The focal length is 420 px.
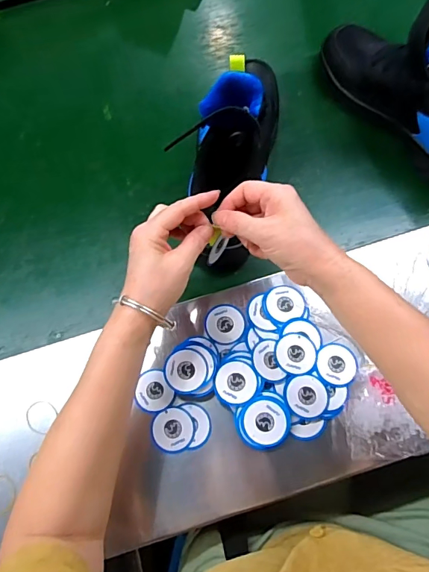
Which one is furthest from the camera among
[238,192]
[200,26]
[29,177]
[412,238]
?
[200,26]

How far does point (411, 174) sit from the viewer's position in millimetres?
578

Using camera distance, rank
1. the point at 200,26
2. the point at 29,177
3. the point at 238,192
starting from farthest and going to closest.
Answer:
the point at 200,26, the point at 29,177, the point at 238,192

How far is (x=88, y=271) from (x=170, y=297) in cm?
21.7

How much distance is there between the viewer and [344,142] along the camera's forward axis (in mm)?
607

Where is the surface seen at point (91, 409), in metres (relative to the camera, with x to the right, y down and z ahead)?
(-0.104, 0.105, 0.351)

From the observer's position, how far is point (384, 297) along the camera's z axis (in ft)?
1.150

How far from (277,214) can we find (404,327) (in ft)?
0.452

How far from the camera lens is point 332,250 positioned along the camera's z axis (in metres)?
0.360

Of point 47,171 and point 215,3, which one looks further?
point 215,3

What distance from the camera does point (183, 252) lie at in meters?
0.376

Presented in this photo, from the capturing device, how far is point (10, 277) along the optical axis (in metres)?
0.547

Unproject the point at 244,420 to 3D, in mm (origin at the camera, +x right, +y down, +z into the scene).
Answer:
(31, 142, 447)

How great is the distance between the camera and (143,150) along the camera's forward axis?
1.950 feet

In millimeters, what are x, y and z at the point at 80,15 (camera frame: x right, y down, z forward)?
(-211, -427, 656)

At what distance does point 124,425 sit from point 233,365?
142 mm

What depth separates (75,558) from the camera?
30.9 centimetres

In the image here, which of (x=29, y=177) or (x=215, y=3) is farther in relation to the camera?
(x=215, y=3)

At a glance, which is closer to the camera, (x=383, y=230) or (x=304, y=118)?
(x=383, y=230)

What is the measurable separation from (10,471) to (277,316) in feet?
1.126

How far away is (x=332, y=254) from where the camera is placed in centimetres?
35.9

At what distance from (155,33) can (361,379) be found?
578 millimetres

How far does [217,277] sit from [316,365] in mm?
158
